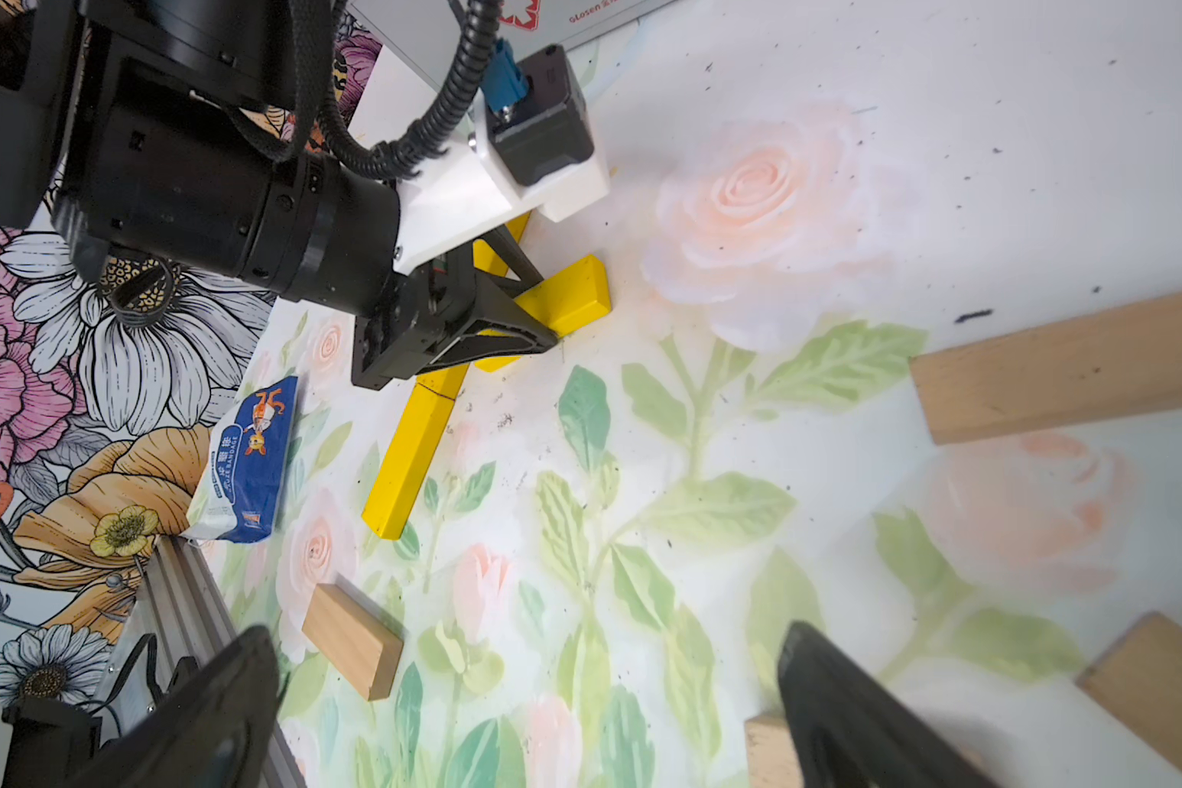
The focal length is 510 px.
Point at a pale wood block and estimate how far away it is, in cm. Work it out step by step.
Position in the image: (348, 633)
Edges: (332, 665), (374, 615)
Size in the image = √((374 - 332)² + (665 - 615)²) = 65 px
Real size ≈ 3.8 cm
Distance = focal length × real size / size in the image = 510 × 3.8 / 65 = 29.8 cm
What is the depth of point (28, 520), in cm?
55.1
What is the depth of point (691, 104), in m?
0.281
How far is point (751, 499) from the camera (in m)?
0.201
